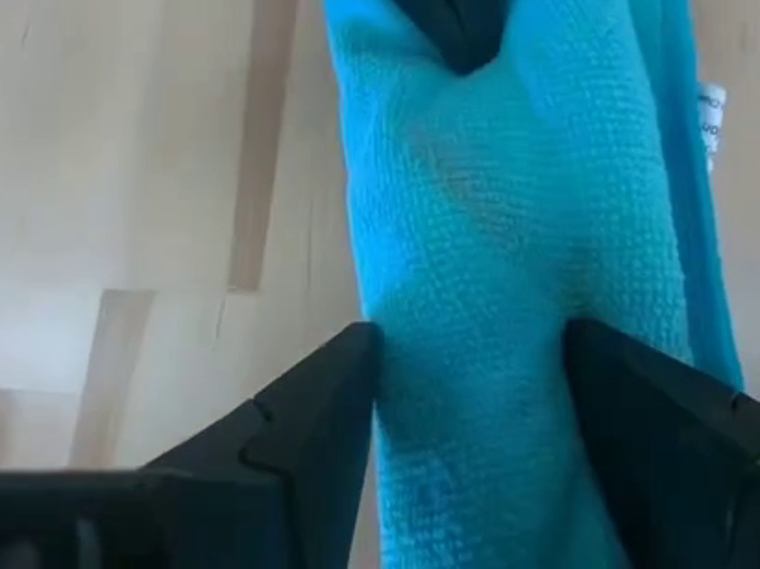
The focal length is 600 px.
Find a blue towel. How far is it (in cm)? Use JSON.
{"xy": [531, 211], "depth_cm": 9.8}
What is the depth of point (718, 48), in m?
0.10
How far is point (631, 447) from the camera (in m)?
0.08
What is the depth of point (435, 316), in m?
0.09
